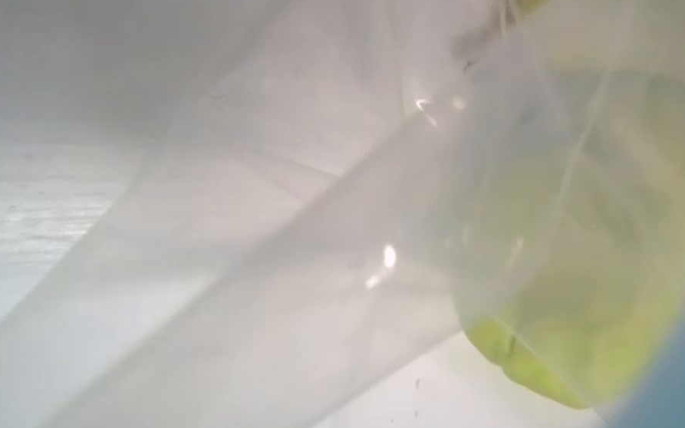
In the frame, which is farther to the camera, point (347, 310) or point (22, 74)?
point (347, 310)

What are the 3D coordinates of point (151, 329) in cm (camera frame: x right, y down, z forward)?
(-4.9, 3.0, 15.9)

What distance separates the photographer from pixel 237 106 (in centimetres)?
13.9

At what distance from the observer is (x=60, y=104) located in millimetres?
131

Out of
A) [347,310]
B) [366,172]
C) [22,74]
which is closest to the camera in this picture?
[22,74]

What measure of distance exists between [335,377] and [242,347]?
3.6cm

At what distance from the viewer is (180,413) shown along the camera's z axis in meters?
0.175

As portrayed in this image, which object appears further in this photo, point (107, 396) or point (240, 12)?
point (107, 396)

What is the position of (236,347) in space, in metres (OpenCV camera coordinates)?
(-0.030, 0.038, 0.170)

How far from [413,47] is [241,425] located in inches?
5.00

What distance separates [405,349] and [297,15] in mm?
114

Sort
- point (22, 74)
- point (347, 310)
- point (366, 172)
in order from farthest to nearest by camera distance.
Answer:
1. point (347, 310)
2. point (366, 172)
3. point (22, 74)

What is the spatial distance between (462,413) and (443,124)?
0.125m

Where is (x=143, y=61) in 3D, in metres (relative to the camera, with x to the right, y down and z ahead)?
(-0.041, -0.031, 0.131)

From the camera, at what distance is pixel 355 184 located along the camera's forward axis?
157 millimetres

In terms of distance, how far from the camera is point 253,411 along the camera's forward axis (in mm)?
183

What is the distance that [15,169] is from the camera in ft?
0.440

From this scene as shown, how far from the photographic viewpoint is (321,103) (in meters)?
0.144

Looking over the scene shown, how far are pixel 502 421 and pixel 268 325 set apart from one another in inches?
5.00

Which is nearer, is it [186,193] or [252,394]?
[186,193]

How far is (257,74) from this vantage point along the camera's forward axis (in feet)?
0.450

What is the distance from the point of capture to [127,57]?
130 mm
